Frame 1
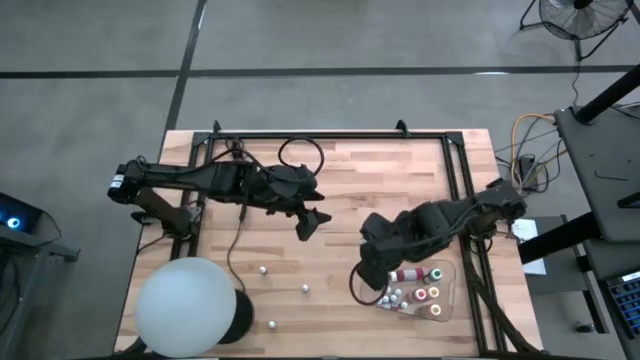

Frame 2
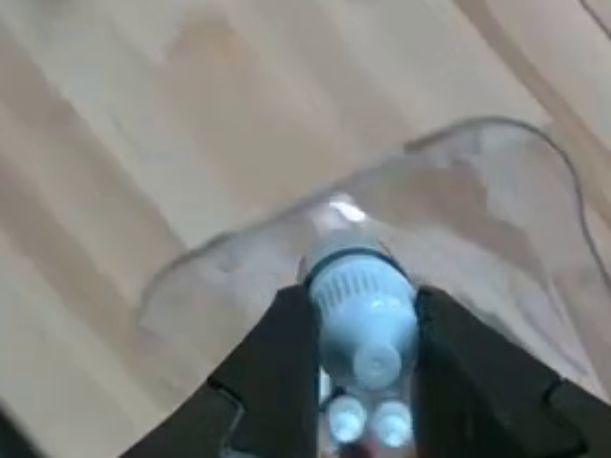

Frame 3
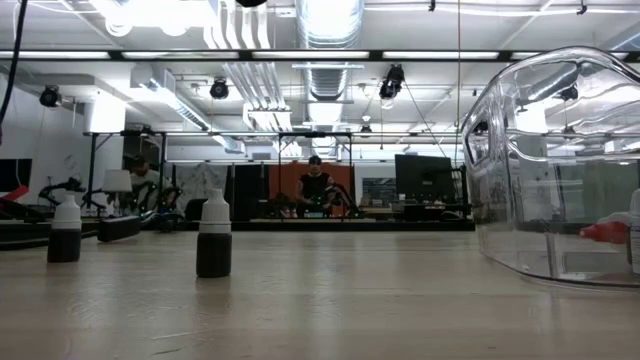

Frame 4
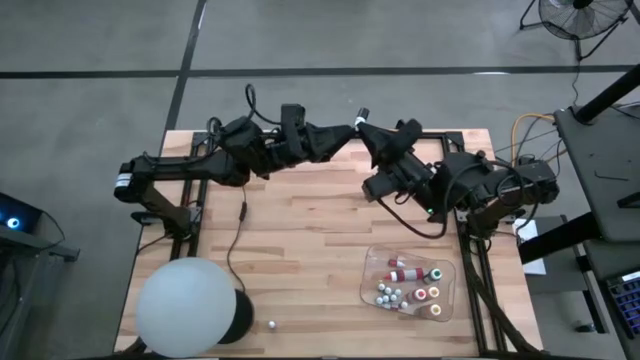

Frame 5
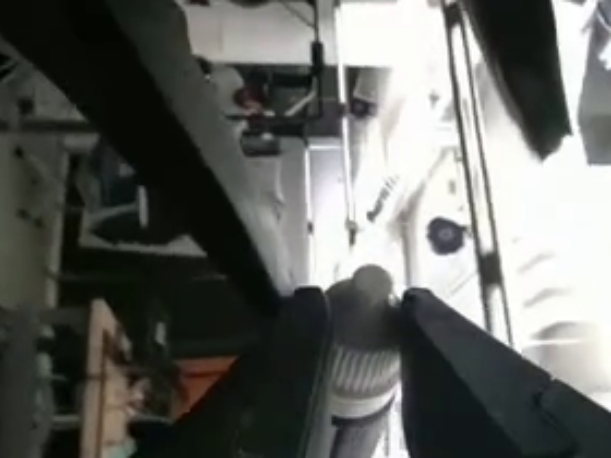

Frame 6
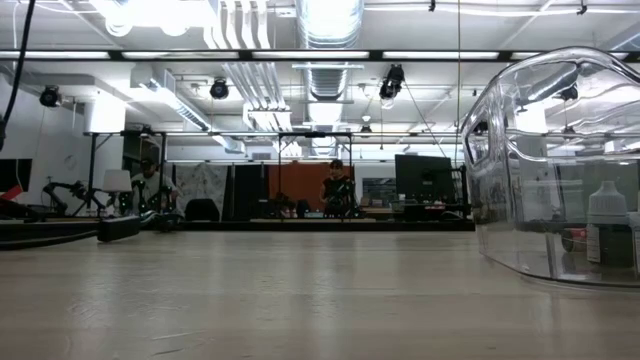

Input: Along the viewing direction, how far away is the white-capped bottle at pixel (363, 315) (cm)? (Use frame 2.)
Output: 9.3
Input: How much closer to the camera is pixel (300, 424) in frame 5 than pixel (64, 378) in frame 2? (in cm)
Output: 31.5
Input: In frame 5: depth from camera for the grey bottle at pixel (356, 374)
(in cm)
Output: 10.5
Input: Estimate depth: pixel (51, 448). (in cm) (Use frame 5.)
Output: 265.5
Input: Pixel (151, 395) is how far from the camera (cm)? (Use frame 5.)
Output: 315.9
